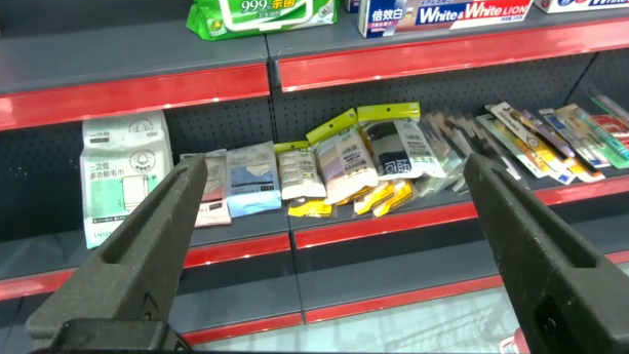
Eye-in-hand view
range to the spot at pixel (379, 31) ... 17.8 in
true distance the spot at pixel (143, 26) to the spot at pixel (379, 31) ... 13.5 in
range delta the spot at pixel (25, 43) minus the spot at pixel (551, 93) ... -22.0 in
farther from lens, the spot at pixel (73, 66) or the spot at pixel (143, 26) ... the spot at pixel (143, 26)
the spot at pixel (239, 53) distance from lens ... 17.2 in
